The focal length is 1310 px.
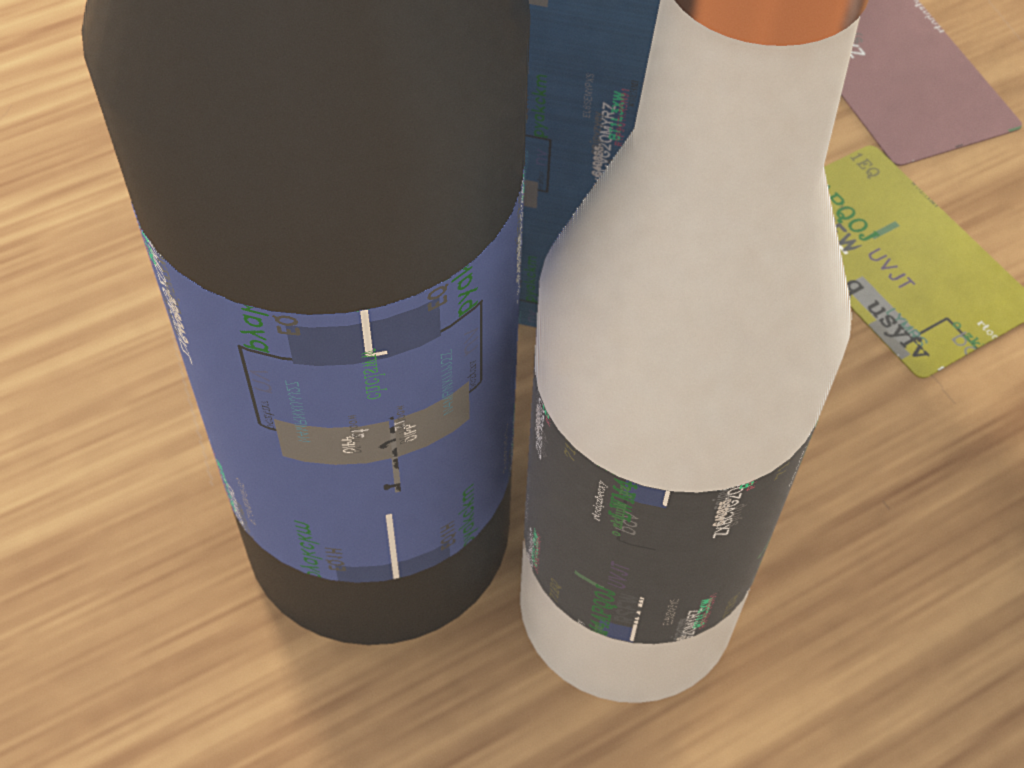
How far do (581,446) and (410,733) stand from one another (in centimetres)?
12.5

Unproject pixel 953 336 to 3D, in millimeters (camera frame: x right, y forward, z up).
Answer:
(141, 419, 15)

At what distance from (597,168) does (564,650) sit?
0.419 ft

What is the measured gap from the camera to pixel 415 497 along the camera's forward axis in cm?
29.5

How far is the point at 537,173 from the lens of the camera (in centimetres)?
35.9

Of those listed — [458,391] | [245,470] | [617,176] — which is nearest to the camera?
[617,176]

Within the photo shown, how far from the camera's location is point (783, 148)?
0.20 m

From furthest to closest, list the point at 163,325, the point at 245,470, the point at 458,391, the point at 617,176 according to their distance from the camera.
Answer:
the point at 163,325 > the point at 245,470 > the point at 458,391 > the point at 617,176

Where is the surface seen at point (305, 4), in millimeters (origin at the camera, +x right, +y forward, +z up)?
(-30, 189, 55)

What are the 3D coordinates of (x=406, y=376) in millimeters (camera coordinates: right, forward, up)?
(-21, 255, 1)

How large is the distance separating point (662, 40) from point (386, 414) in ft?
0.33

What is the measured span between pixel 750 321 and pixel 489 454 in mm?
100

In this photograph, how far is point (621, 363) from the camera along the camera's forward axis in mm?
233

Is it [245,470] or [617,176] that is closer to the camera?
[617,176]

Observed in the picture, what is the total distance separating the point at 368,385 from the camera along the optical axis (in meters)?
0.25

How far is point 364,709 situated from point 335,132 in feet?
0.63

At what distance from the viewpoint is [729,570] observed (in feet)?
0.96

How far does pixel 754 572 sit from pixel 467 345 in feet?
0.33

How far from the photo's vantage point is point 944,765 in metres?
0.34

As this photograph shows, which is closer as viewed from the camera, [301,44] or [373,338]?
[301,44]

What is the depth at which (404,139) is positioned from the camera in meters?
0.20

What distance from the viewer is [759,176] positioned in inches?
7.95
